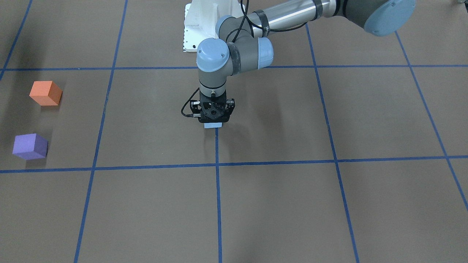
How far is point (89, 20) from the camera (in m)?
1.067
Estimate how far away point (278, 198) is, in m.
0.799
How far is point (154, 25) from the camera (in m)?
1.071
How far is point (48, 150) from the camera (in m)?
0.822
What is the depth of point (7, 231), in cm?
72.3
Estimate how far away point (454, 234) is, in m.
0.779
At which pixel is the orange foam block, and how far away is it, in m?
(44, 93), 0.841 m
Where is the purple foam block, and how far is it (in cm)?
(30, 146), 76.6 cm
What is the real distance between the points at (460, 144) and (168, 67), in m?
1.116
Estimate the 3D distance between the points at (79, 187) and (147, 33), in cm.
65.8
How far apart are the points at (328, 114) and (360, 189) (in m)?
0.284
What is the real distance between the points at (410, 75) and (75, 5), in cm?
144.2
